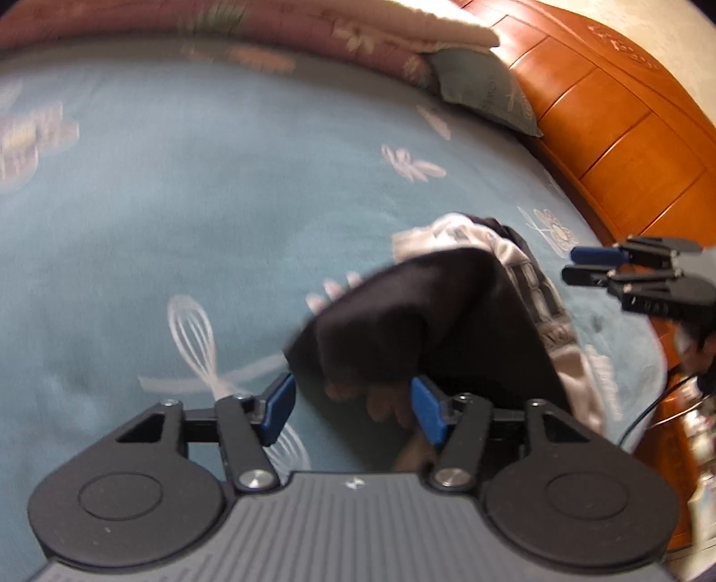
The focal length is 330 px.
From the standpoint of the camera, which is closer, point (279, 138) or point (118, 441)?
point (118, 441)

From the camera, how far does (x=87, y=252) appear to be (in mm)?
189

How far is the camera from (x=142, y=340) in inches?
7.12

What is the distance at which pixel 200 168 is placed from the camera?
0.285m

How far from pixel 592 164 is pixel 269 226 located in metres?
1.022

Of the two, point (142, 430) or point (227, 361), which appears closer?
point (142, 430)

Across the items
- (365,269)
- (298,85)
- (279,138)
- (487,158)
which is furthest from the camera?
(487,158)

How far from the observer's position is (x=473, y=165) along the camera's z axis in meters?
0.597

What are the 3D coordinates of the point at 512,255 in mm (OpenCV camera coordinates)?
(108, -32, 211)

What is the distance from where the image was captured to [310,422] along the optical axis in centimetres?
20.3

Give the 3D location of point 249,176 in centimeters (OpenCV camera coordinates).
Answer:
(-10.6, -12.6, 30.8)

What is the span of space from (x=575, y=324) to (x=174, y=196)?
1.811 ft

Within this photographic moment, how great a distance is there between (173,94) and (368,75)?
53.4 centimetres

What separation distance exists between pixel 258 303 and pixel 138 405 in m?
0.113

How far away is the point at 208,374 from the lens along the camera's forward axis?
190mm

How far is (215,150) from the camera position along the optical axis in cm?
30.9

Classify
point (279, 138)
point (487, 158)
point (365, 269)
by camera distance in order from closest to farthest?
point (365, 269), point (279, 138), point (487, 158)

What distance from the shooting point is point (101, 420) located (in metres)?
0.142

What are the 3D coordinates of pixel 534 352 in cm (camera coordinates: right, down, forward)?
(9.2, 2.6, 15.2)

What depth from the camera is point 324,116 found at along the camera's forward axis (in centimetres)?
45.3

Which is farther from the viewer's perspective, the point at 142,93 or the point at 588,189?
the point at 588,189

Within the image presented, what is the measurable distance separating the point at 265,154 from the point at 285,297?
7.53 inches

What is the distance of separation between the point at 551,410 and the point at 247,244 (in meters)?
0.244
